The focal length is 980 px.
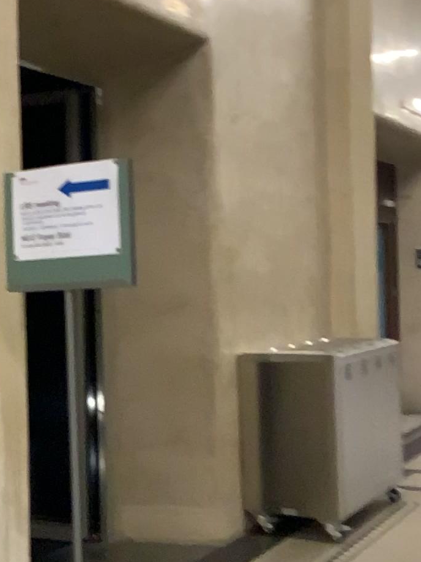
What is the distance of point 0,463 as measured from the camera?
3316 millimetres

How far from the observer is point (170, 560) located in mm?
4991

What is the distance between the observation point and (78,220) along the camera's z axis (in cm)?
305

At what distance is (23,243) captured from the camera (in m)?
3.12

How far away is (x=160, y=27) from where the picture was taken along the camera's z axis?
15.8 feet
